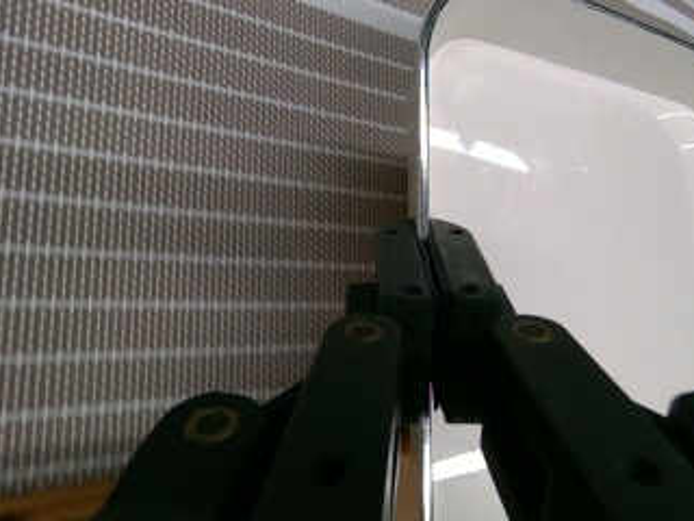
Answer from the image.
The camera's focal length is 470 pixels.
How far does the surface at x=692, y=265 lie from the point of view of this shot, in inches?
approximately 6.0 in
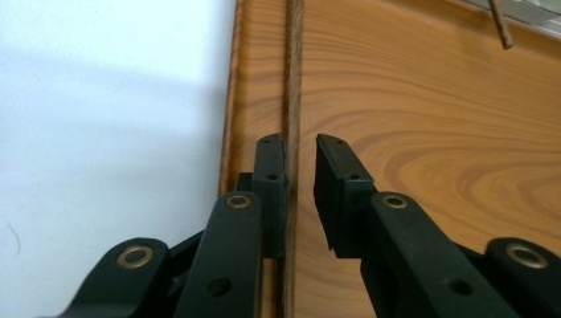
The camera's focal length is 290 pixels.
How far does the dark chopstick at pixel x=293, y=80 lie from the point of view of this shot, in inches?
approximately 5.2 in
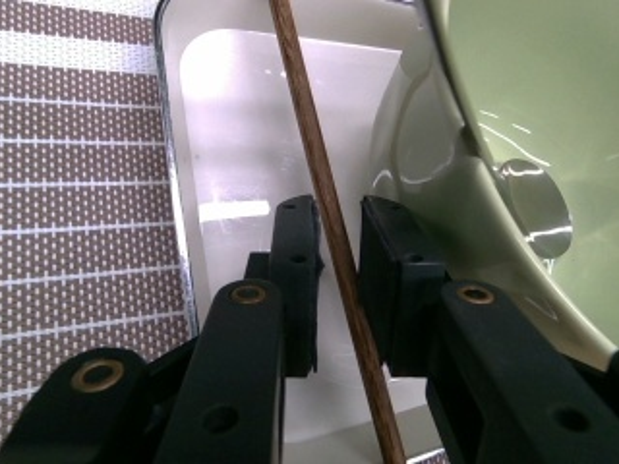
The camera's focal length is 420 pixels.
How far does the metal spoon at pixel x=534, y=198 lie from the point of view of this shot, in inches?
approximately 5.8 in
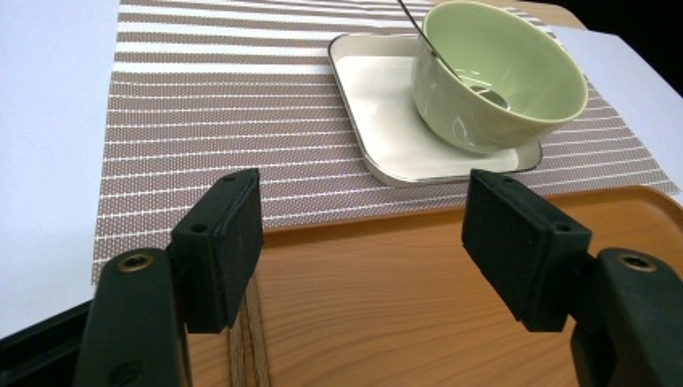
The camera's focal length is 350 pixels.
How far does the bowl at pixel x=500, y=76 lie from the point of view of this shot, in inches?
approximately 11.4 in
